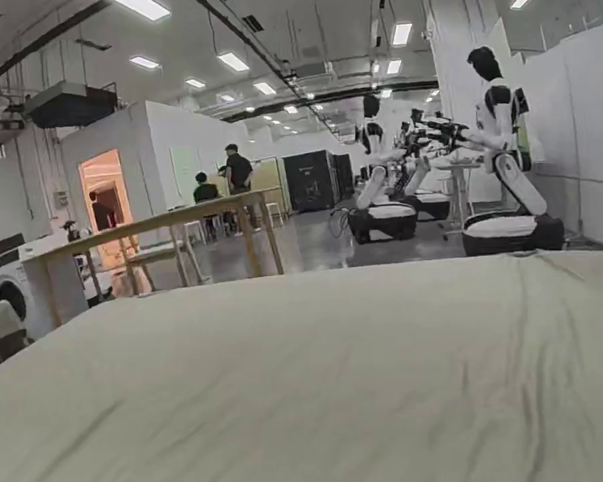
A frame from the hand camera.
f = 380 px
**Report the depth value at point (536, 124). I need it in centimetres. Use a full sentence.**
From the viewpoint of this photo, point (536, 124) is 327.1 centimetres away.

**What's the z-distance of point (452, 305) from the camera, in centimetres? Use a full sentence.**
From the viewpoint of this photo, point (452, 305) is 70.2 centimetres away.

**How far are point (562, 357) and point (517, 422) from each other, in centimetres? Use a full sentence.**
Going straight from point (562, 357) to point (517, 422) covers 17.6 centimetres.

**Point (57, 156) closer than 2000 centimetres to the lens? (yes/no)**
yes

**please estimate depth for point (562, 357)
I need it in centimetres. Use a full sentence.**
From where the picture was taken, point (562, 357) is about 42.9 centimetres away.

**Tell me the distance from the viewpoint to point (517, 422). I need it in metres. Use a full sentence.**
The estimated depth of point (517, 422) from the camera is 0.324 metres.

